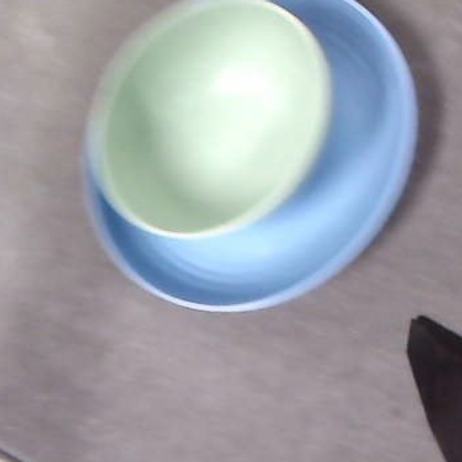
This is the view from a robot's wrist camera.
- From the camera's view, does the pale green bowl @ (209, 125) sit left or right of the gripper?
- Right.
- With the pale green bowl @ (209, 125) as the reference, is the blue plate @ (262, 264) down or up on screen?
- Down.
- State whether the gripper appears to the left or right of the blue plate @ (262, 264) in the photo.
- Left.
